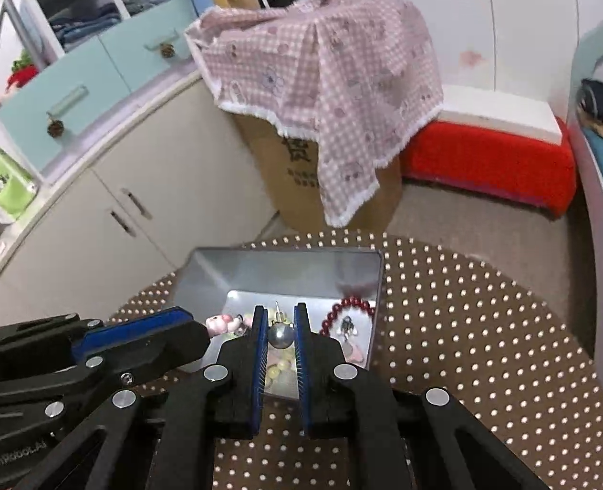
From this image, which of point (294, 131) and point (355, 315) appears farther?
point (294, 131)

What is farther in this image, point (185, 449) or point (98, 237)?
point (98, 237)

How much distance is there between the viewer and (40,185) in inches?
25.75

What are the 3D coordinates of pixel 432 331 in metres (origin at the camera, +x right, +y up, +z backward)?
(0.096, -0.062, -0.193)

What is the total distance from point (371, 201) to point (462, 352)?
90.0 centimetres

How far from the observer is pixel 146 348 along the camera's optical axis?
9.6 cm

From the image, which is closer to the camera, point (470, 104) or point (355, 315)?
point (355, 315)

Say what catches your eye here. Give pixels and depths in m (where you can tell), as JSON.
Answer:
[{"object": "grey pearl earring", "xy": [281, 337], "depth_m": 0.117}, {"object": "white cabinet", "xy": [131, 196], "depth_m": 0.722}, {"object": "brown white-dotted table", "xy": [474, 334], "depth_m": 0.180}, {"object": "dark red bead bracelet", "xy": [350, 310]}, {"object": "open metal tin", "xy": [279, 265], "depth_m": 0.208}]

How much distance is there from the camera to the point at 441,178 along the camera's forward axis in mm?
1135

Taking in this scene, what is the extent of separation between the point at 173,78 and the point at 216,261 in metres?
0.90

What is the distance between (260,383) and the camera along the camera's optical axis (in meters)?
0.08

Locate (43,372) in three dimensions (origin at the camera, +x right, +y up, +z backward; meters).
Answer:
(-0.123, -0.063, -0.091)

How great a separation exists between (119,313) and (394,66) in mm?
931

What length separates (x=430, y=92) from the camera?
93.2cm

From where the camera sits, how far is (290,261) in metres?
0.20

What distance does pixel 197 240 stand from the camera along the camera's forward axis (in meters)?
0.98

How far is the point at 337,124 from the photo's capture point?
65.3 cm

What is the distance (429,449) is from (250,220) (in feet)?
3.81
